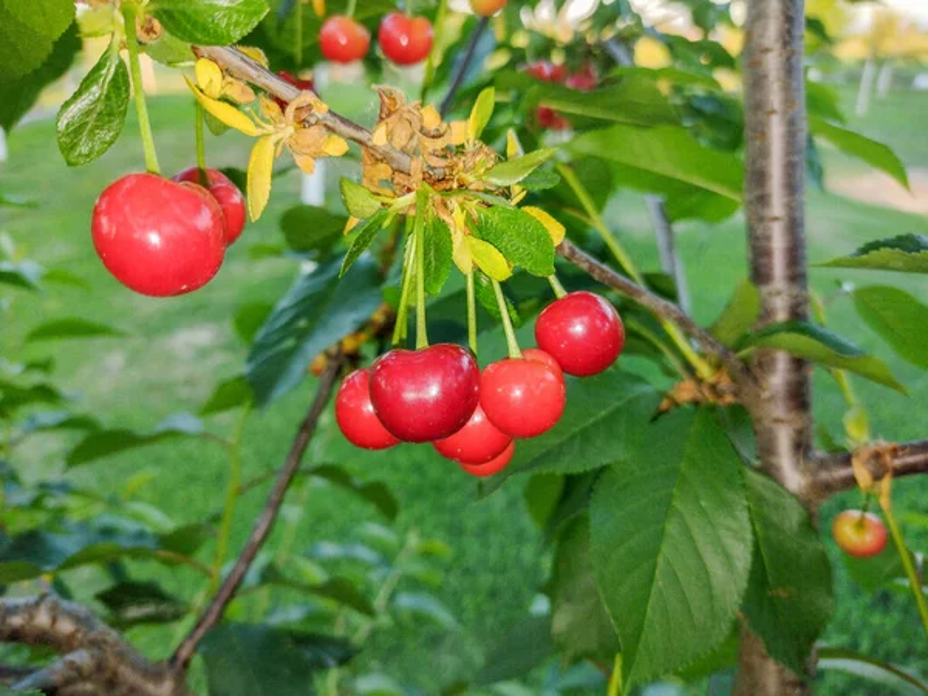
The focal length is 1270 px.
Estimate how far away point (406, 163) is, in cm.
23.9
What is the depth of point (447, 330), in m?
0.416
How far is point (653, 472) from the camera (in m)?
0.329
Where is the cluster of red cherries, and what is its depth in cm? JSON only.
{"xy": [475, 395], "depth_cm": 26.6}
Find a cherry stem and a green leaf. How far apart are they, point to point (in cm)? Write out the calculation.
Cherry stem: pixel (421, 268), depth: about 25.3 cm
Green leaf: pixel (673, 545), depth: about 31.5 cm
Gap across the image: about 8.8 cm
Depth gap = 31.5 - 25.3 = 6.2 cm
Straight-line distance = sqrt(gap across the image^2 + depth gap^2) = sqrt(8.8^2 + 6.2^2) = 10.8 cm
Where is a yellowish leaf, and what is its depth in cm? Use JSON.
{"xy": [260, 175], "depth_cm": 24.2}
